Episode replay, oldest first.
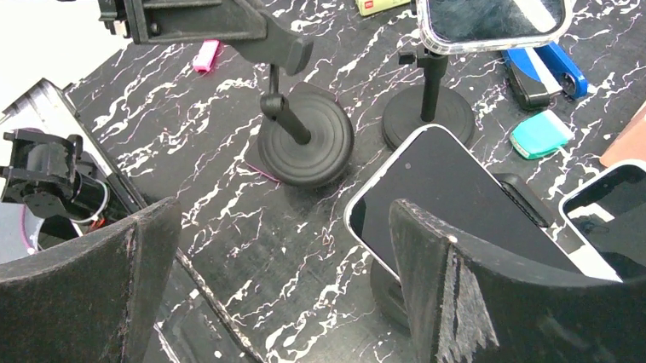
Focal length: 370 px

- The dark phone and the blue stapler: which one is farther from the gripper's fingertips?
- The blue stapler.
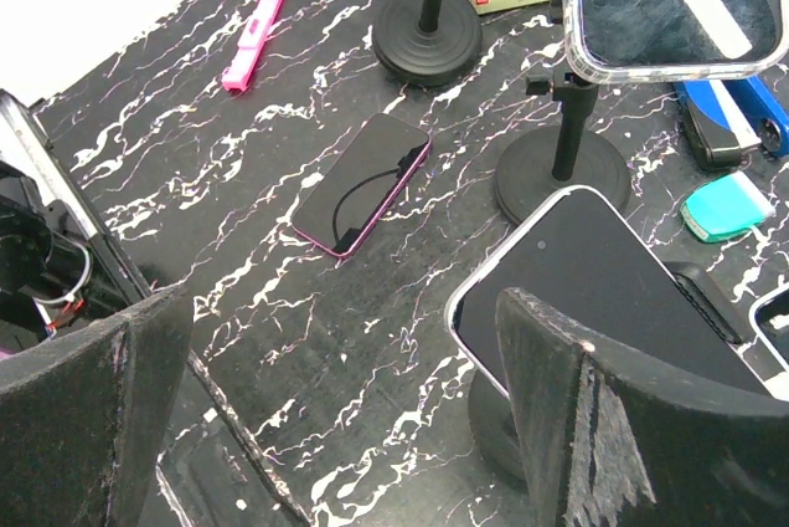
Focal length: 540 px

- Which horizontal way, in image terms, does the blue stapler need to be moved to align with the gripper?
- Left.
